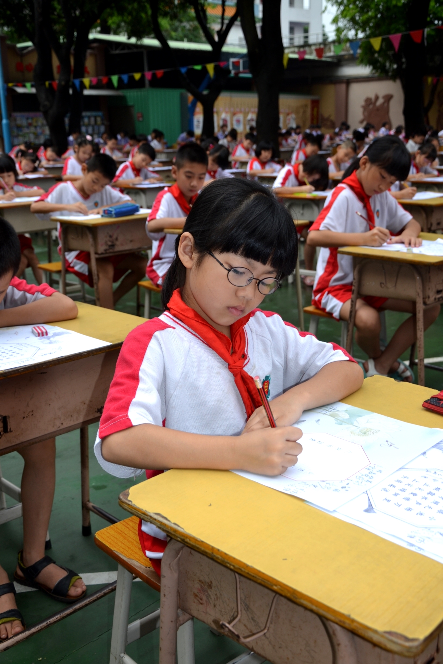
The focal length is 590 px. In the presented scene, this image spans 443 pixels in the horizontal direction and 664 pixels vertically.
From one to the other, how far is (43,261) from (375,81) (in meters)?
20.3

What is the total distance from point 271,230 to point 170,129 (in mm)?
20781

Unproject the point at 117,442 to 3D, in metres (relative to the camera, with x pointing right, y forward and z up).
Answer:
(-0.16, 0.93, -0.18)

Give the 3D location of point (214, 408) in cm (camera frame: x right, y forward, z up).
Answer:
(-1, 108, -14)

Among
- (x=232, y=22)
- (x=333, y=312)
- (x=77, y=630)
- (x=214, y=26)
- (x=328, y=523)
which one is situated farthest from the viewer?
(x=214, y=26)

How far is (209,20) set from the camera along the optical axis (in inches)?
1111

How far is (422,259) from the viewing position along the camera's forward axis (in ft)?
7.62

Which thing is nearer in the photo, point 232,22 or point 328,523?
point 328,523

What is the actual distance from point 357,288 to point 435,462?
179 cm

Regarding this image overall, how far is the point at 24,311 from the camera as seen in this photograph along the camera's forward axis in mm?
1610

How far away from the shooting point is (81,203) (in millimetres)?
3904

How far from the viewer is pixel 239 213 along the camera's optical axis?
1029 mm

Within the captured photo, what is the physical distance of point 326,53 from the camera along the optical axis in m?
22.0

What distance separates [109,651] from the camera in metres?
1.45

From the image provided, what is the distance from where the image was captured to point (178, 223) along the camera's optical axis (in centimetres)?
332

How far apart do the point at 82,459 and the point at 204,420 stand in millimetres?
891

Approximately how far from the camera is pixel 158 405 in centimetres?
98

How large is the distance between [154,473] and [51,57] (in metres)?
12.2

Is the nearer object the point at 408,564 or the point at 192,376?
the point at 408,564

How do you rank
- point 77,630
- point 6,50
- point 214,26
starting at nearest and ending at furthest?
point 77,630
point 6,50
point 214,26

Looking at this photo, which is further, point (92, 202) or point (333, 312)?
point (92, 202)

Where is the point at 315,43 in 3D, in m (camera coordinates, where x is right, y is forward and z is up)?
(2.71, 16.97, 8.31)

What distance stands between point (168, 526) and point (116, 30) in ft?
84.7
